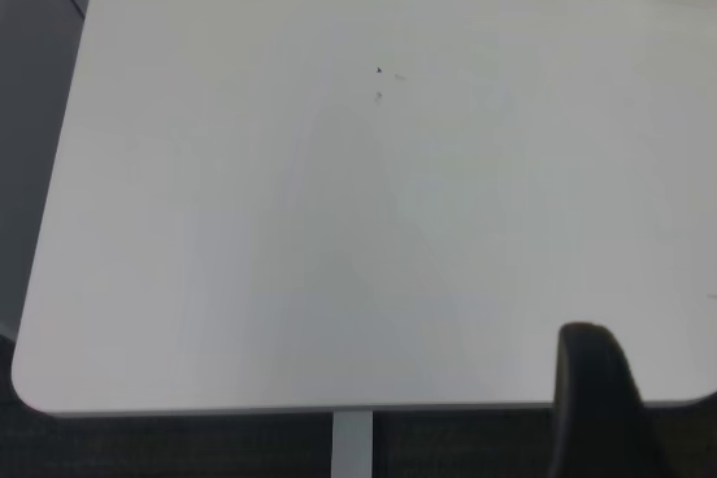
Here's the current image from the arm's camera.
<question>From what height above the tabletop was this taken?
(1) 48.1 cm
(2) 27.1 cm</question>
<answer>(1) 48.1 cm</answer>
